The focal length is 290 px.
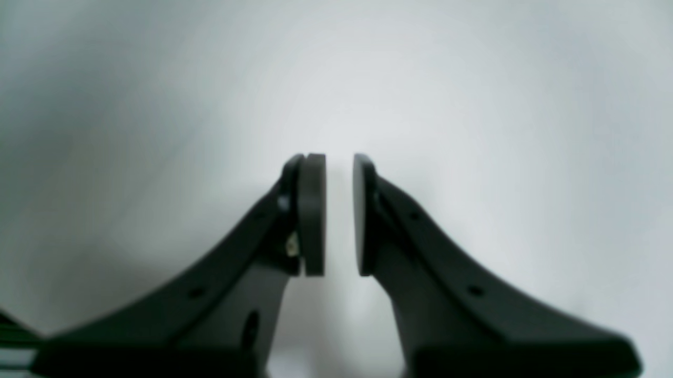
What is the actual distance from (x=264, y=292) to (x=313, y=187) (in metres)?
0.033

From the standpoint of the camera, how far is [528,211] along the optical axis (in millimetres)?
167

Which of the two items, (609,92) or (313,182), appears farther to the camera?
(609,92)

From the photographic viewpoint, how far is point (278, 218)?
0.086 metres

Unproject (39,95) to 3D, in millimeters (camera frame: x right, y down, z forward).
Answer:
(-185, -59, 176)

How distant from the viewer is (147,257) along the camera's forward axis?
0.486 feet

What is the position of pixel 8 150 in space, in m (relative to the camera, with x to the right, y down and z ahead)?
(-0.190, -0.023, 0.163)

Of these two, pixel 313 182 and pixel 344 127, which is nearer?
pixel 313 182

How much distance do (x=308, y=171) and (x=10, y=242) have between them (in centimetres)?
17.2

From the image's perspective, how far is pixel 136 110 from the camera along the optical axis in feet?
0.574

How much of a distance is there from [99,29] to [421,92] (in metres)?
0.225

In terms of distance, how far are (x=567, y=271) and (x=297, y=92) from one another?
0.617 feet

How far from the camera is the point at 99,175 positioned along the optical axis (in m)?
0.160

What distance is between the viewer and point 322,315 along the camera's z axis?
0.144 metres

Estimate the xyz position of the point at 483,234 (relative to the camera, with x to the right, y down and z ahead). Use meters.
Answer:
(0.082, 0.026, 0.161)

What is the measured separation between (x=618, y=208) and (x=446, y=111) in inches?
4.58

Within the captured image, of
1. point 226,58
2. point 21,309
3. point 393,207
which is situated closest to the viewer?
point 393,207

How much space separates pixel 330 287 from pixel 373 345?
0.112ft

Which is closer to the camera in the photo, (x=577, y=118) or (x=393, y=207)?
(x=393, y=207)

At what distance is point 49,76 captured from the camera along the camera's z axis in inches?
7.12

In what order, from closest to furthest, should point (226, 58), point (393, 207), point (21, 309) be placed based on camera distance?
1. point (393, 207)
2. point (21, 309)
3. point (226, 58)

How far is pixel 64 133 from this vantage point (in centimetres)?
16.8

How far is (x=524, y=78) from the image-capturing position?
199mm
